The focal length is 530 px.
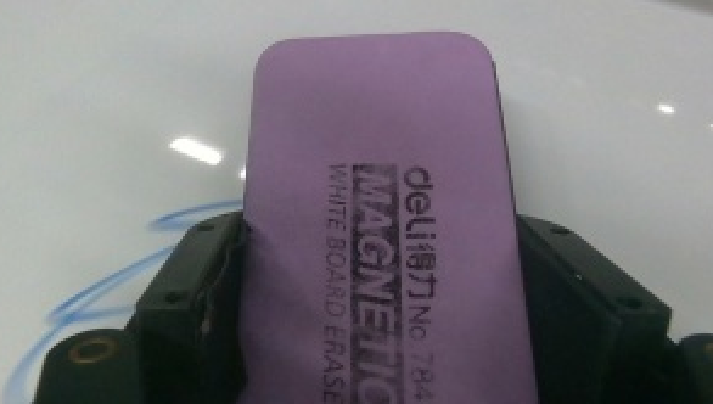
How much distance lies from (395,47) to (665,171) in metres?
0.08

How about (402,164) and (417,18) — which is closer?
(402,164)

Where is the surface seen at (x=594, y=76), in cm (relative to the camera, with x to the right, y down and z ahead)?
(6.3, -3.3, 14.6)

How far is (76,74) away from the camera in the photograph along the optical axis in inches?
5.92

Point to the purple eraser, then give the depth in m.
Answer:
(388, 217), 0.087 m

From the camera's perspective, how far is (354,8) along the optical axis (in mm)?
158

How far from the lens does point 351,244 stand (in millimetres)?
86

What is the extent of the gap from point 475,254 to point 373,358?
2.3 centimetres

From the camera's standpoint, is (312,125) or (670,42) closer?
(312,125)

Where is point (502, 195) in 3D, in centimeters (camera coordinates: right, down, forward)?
(2.4, -0.1, 8.8)

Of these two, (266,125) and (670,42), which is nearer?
(266,125)

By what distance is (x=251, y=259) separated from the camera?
8.5 cm

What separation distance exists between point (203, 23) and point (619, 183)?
0.401 ft

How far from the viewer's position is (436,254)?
0.09m

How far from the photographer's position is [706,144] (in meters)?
0.14

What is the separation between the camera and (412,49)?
99 mm

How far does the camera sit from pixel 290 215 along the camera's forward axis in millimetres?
88

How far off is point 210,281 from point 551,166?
0.10 m
